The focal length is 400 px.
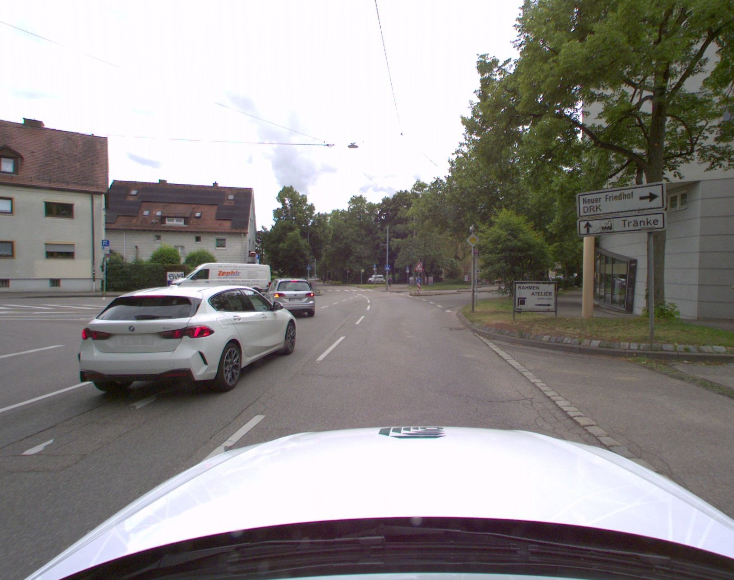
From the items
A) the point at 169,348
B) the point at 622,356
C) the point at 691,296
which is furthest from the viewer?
the point at 691,296

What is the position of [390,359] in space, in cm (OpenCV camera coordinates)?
(48, 129, 746)

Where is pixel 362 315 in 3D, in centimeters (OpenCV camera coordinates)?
(-8, 104, 1673)

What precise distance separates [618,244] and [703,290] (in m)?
6.89

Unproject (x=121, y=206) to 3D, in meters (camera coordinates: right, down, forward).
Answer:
(-25.70, -8.87, 44.58)

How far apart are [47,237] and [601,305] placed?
36249mm

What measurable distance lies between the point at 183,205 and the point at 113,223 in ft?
22.3

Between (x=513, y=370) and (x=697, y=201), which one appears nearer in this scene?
(x=513, y=370)

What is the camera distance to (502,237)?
45.1ft

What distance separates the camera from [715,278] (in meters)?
12.6

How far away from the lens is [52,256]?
28.9 m

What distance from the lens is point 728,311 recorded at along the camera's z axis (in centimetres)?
1247

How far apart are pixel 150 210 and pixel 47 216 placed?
16849mm

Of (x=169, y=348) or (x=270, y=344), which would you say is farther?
(x=270, y=344)

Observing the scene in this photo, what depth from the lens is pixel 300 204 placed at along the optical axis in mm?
51902

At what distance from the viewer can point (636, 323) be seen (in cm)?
842

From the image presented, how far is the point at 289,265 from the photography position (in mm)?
50475

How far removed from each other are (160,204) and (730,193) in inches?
1913

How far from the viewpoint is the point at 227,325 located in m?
5.74

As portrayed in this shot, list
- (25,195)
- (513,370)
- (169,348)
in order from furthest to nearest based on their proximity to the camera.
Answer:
(25,195) > (513,370) > (169,348)

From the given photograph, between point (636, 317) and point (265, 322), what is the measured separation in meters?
8.58

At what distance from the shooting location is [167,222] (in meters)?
44.2

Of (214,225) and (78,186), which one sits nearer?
(78,186)
